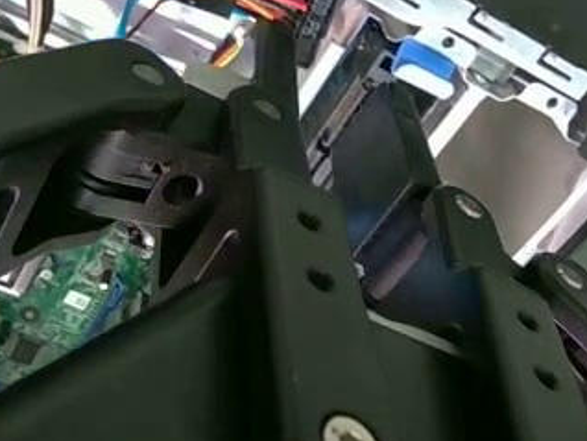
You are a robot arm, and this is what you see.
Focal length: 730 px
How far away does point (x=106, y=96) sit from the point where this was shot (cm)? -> 10.0 cm
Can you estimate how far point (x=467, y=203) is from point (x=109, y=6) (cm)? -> 26.2 cm
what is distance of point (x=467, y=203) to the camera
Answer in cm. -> 12.6 cm
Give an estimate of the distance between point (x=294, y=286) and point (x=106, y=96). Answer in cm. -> 4.0 cm
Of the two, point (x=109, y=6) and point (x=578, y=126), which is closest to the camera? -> point (x=578, y=126)
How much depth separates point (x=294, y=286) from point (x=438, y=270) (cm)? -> 3.4 cm
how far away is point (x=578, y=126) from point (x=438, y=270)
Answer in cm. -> 10.7 cm
